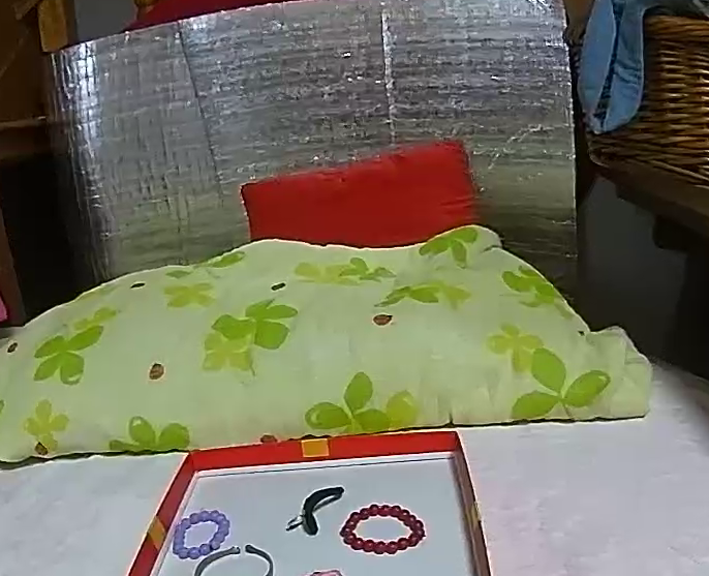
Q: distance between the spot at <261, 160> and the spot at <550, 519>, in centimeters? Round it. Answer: 89
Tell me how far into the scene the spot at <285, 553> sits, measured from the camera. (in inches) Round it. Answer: 18
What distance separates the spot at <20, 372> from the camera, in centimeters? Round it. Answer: 71
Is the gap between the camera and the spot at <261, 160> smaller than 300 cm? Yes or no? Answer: yes
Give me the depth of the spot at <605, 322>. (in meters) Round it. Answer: 1.19
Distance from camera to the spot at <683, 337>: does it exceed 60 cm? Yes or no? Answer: yes
